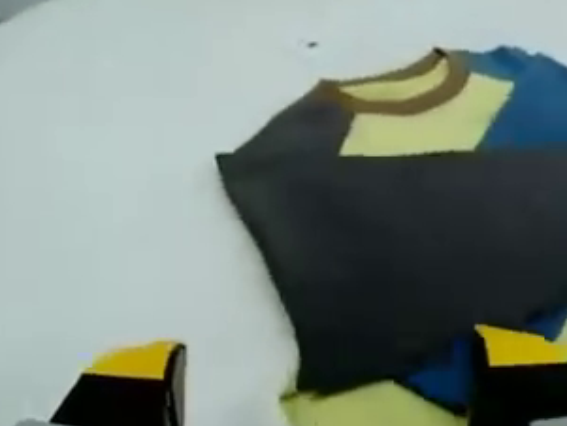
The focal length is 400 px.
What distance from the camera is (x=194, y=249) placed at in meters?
0.218

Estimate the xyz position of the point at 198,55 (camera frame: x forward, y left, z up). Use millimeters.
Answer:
(374, 87, 155)

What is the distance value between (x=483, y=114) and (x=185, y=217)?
0.717 ft

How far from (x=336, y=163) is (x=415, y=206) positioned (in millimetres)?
58

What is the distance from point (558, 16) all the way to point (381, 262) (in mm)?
454

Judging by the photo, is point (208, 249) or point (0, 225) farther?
point (0, 225)

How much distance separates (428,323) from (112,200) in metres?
0.204

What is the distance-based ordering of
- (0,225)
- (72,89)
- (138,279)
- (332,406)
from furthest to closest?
(72,89) > (0,225) > (138,279) > (332,406)

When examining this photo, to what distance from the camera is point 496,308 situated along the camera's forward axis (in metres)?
0.164

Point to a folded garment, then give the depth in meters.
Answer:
(464,206), 0.207 meters

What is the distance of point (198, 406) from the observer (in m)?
0.161

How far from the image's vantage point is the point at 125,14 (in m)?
0.508

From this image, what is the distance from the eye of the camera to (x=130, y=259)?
0.217m

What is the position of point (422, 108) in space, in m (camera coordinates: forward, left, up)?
(0.270, -0.101, 0.074)

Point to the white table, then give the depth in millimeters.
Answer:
(61,176), 273 millimeters

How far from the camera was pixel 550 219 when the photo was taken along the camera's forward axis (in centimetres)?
19.1

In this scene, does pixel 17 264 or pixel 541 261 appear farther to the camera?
pixel 17 264

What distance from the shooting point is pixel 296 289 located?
18.5cm

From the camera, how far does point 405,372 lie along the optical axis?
0.155 metres
